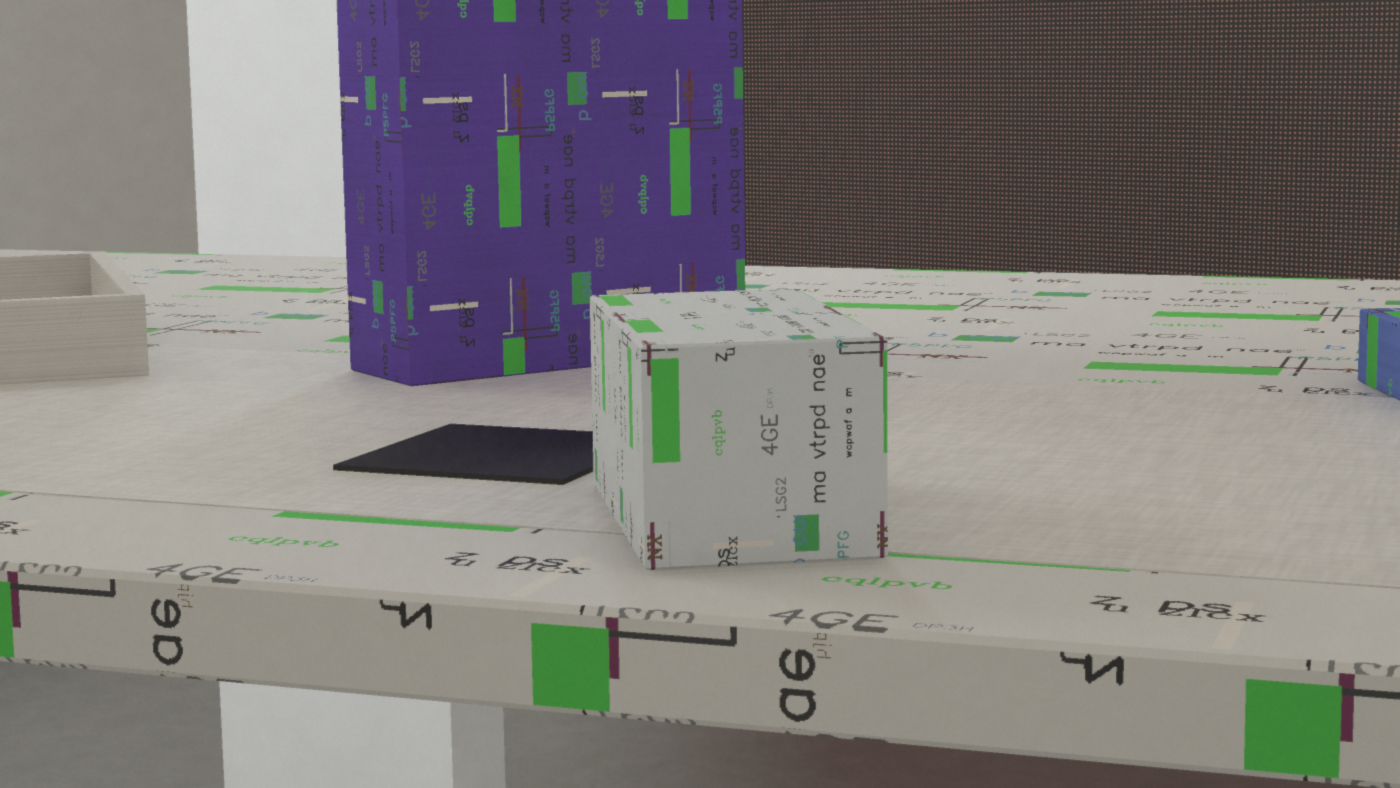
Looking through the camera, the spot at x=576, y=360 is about 1027 mm away.
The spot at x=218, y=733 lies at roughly 3371 mm from the camera.
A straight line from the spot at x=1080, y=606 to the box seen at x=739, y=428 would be 106 mm long.
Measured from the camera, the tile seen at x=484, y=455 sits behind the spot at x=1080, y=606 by 210 mm.
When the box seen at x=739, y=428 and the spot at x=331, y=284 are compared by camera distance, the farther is the spot at x=331, y=284.
